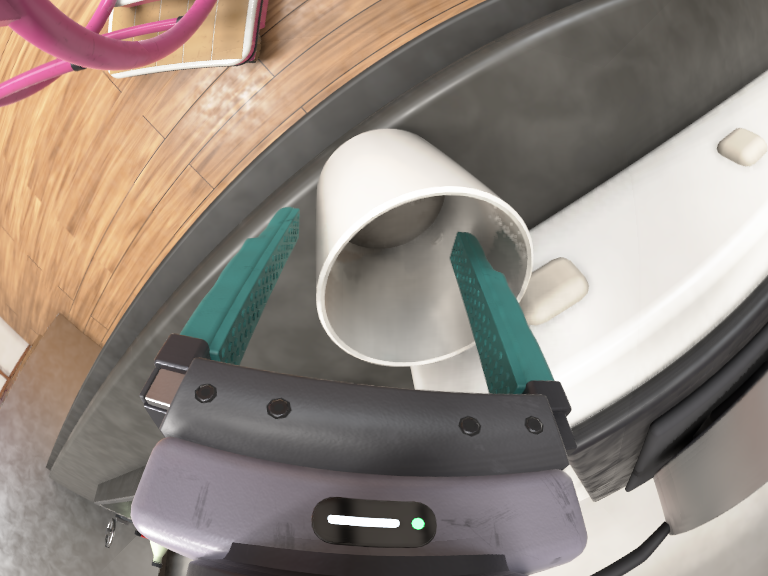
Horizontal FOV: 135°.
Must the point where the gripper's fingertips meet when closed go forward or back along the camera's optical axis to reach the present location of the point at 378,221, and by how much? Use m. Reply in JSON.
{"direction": "forward", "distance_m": 0.049}

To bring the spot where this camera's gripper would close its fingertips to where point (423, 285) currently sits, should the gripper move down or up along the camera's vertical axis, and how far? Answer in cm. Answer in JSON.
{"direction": "down", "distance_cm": 2.7}

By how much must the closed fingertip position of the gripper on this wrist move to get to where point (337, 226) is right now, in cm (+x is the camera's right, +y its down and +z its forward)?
(-1.3, 0.7, -5.4)

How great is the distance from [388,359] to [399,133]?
0.396ft

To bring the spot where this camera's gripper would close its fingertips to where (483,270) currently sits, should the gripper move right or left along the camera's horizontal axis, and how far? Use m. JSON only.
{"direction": "right", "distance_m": 0.045}

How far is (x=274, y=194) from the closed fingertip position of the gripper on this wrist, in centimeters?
10.7

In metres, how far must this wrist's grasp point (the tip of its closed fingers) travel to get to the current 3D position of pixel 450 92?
0.104

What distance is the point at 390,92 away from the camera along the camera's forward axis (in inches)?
8.07

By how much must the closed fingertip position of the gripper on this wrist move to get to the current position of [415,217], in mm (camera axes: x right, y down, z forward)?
(25, -20, 52)

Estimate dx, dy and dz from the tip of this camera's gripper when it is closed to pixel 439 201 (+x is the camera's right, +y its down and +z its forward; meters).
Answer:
(0.041, -0.030, 0.048)

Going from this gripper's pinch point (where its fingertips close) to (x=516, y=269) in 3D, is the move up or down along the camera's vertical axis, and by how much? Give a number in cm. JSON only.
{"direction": "down", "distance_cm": 2.0}

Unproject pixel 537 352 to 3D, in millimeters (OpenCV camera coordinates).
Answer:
(49, 21, 94)

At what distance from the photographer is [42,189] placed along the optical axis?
0.862 m

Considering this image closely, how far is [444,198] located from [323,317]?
13.1 centimetres

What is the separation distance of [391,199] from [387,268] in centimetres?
11.4

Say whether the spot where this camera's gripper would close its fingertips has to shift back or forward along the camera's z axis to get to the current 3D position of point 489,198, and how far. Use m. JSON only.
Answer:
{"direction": "back", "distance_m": 0.062}

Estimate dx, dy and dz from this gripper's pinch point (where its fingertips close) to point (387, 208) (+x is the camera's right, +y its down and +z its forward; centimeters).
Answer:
(0.5, 0.3, -6.6)

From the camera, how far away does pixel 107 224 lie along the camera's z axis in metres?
1.049

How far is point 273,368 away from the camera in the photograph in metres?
0.310

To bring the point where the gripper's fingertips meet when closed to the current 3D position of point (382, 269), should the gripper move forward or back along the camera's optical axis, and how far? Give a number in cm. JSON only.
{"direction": "forward", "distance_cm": 4.5}
